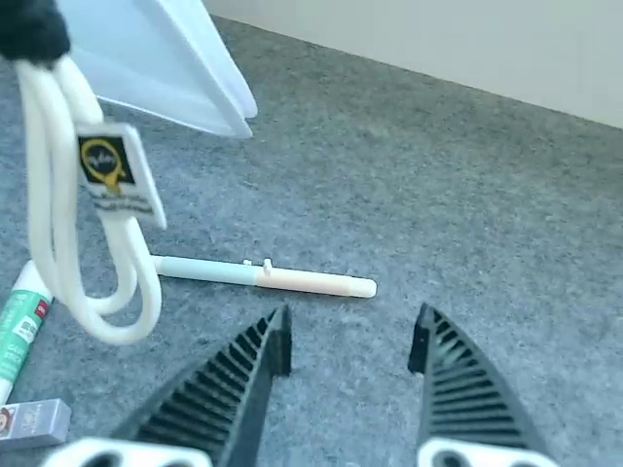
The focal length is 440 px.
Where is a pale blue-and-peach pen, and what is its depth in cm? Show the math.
Position in the image: (264, 277)
Edge pixels: (262, 286), (265, 259)
Size in the image = sqrt((265 - 262)^2 + (286 - 259)^2) = 27 px
True size: about 1.6 cm
Distance from the camera = focal length * true size / size in the image = 440 * 1.6 / 27 = 26.1 cm
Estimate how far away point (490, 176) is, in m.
0.35
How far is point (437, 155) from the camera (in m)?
0.36
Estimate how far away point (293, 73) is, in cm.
42.7
